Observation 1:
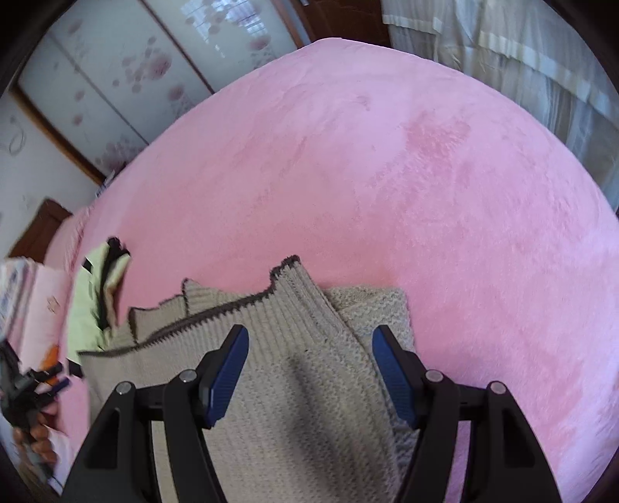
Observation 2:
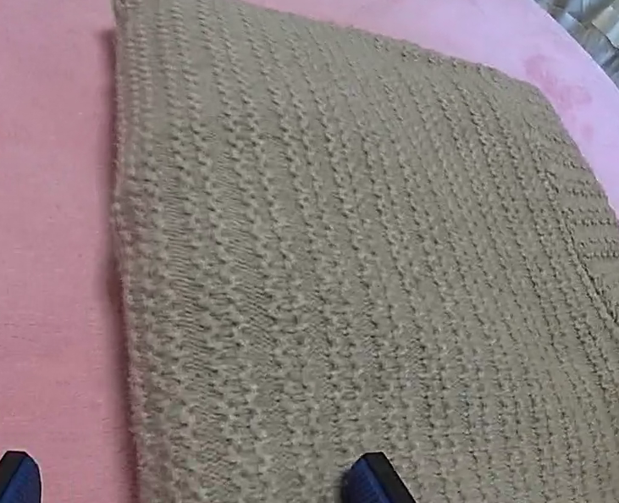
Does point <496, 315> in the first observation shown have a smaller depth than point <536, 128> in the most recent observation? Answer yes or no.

Yes.

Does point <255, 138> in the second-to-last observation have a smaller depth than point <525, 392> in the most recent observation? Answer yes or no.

No.

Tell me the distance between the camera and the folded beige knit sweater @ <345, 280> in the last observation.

15.0 centimetres.

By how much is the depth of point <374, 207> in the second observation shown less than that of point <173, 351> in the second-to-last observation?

3.7 centimetres.

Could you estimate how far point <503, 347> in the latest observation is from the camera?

16.5 centimetres.

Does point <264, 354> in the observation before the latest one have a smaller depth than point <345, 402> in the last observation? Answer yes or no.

No.

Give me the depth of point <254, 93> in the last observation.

18.2 centimetres.

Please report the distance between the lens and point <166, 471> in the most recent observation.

10.4 centimetres.

